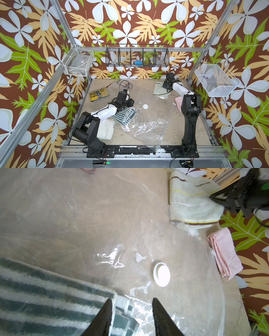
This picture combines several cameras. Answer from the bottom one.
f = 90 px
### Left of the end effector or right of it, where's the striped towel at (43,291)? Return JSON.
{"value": "left"}

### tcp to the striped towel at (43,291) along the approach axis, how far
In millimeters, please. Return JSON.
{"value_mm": 17}

